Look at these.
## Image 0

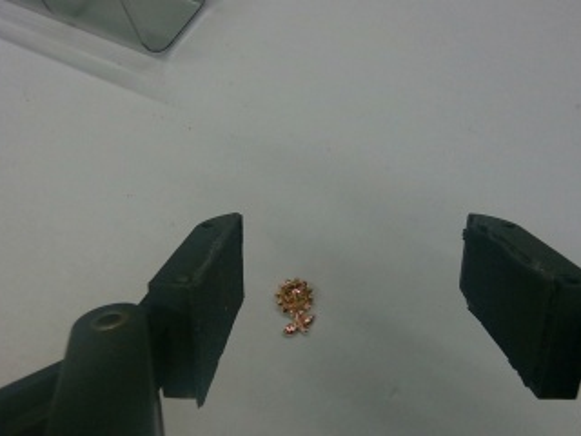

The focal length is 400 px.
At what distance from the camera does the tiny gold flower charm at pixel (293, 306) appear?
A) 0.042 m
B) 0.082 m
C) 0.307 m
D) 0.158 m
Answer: D)
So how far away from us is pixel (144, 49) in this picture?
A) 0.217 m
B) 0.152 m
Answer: A)
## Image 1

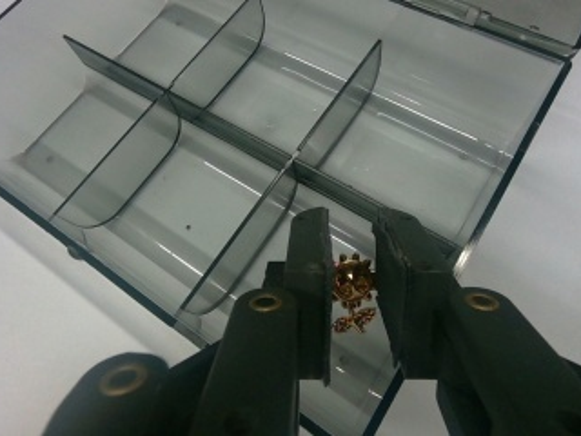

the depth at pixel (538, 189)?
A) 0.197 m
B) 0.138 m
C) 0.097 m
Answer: B)
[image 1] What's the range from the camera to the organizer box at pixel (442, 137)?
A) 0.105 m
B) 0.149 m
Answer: B)
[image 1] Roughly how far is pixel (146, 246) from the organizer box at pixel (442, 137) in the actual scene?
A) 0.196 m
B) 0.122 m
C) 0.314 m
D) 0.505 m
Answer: B)
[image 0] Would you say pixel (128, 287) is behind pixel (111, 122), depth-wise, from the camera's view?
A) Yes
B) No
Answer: B)
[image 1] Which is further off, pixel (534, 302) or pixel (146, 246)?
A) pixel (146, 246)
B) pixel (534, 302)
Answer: A)
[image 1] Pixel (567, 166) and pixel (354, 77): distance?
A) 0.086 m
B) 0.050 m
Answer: A)
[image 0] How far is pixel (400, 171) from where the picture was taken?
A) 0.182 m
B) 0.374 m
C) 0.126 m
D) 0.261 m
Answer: A)
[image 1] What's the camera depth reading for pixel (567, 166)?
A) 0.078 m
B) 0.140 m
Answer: B)
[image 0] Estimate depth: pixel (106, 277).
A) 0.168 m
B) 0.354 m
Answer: A)
